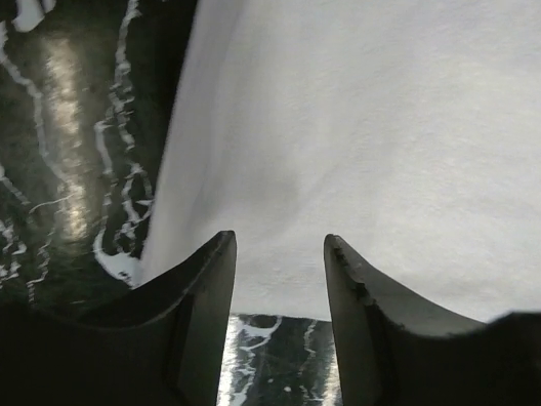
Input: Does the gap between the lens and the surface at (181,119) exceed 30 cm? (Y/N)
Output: N.
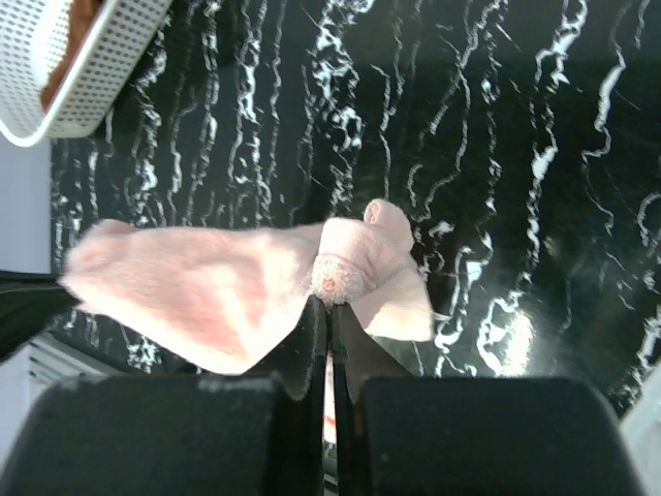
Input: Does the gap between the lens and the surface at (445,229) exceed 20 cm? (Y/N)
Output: Y.
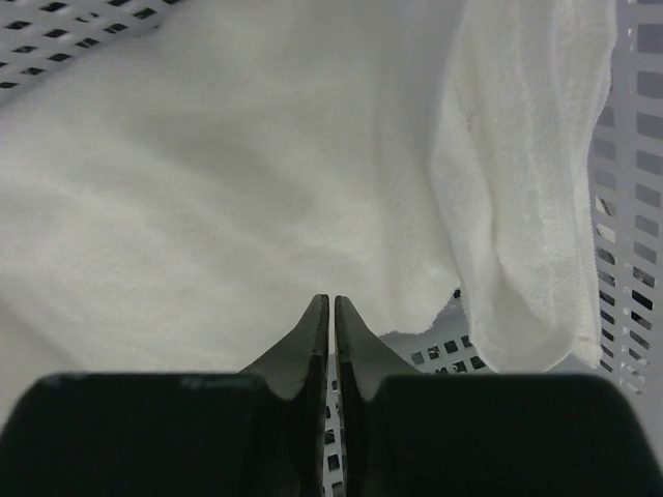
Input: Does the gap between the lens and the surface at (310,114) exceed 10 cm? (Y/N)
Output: Y.
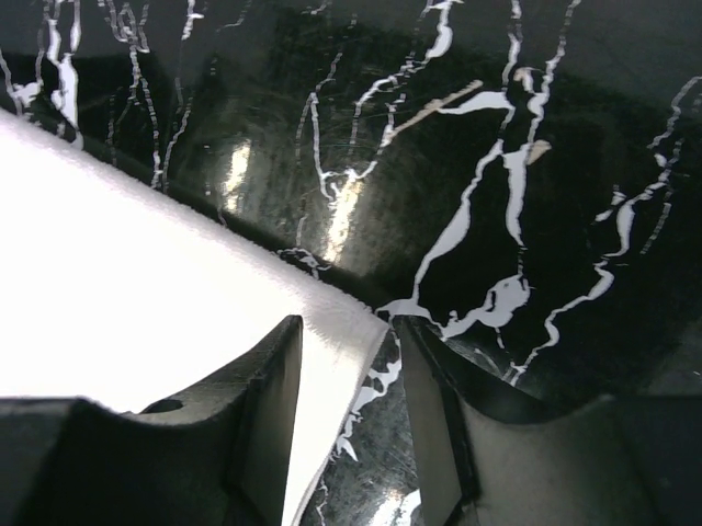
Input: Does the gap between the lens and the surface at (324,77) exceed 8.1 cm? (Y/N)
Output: Y.
